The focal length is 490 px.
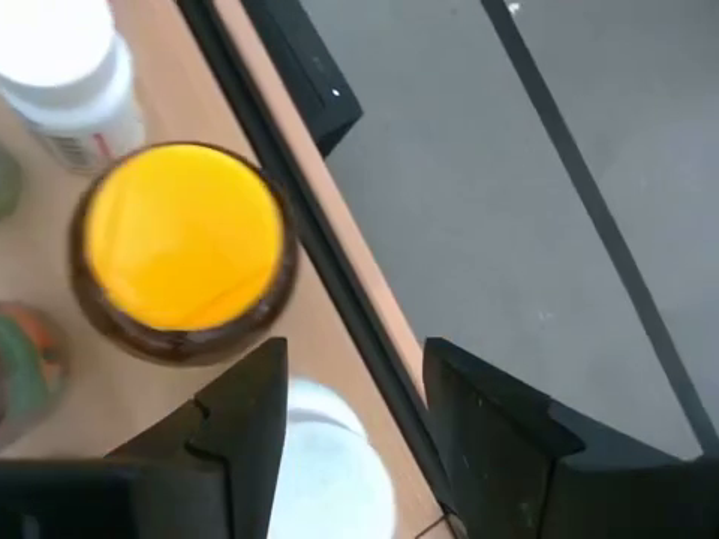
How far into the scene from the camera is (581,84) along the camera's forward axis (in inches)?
56.43

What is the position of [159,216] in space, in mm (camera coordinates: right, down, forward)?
(-49, -13, 114)

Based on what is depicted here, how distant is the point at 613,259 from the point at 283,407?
4.882 ft

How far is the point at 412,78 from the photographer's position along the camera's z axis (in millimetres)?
1268

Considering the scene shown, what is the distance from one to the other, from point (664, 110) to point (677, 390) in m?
0.811

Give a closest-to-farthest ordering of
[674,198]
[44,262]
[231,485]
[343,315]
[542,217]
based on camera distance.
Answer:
[231,485]
[44,262]
[343,315]
[542,217]
[674,198]

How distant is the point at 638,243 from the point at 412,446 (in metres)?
1.382

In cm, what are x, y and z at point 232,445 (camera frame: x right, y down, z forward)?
(-1.6, 2.2, 6.0)

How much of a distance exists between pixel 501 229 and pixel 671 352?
0.617 m

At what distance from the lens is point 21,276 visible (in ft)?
0.722

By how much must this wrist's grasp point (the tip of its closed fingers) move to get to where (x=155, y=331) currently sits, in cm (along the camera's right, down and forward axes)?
(-5.8, -0.2, 2.3)

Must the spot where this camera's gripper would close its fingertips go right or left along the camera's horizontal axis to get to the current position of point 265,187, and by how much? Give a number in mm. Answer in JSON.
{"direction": "left", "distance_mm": 25}

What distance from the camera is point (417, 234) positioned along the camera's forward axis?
1229 millimetres

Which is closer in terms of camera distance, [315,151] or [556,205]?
[315,151]

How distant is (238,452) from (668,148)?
1.745m

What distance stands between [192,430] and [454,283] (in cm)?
121.3

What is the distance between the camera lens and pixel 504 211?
1.312 m

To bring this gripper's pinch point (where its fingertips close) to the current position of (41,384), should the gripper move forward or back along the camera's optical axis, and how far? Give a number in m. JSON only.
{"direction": "forward", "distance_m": 0.071}

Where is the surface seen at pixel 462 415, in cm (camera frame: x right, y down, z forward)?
(1.8, 2.6, 8.7)

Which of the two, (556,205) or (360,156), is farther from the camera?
(556,205)

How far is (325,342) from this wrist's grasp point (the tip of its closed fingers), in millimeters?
157

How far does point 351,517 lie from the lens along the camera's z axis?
0.129 meters

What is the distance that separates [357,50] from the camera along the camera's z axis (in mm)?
1226

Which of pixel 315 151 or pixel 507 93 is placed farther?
pixel 507 93

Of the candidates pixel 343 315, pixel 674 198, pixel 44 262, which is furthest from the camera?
pixel 674 198

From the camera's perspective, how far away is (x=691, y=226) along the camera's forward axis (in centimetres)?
149.6

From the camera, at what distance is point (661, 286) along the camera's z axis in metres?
1.442
